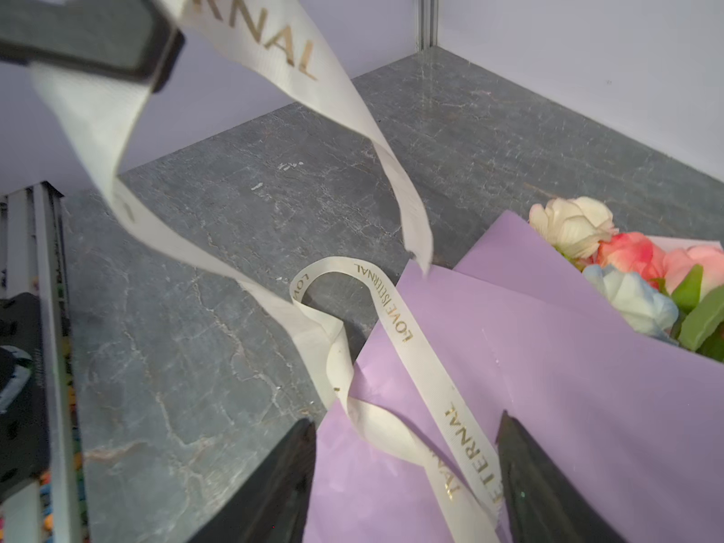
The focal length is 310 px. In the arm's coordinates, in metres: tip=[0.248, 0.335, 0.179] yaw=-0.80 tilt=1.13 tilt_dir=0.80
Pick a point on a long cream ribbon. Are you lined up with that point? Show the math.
Long cream ribbon: at (95, 104)
Going straight down, the gripper lands at: (413, 479)
Error right in the image ~ -0.071 m
Error up in the image ~ 0.055 m
Image right, in the arm's axes = (cos(yaw), sin(yaw)) = (cos(-0.80), sin(-0.80)) = (0.697, -0.717)
Image up, in the arm's axes = (-sin(yaw), cos(yaw)) = (0.717, 0.697)
Move = error right * image right + error up * image up = -0.071 * (0.697, -0.717) + 0.055 * (0.717, 0.697) = (-0.010, 0.089) m
Target = tip + move = (0.248, 0.335) + (-0.010, 0.089) = (0.238, 0.424) m
Distance to move = sqrt((-0.010)**2 + 0.089**2) = 0.090 m
Lined up (within 0.02 m)? 0.090 >= 0.02, so no
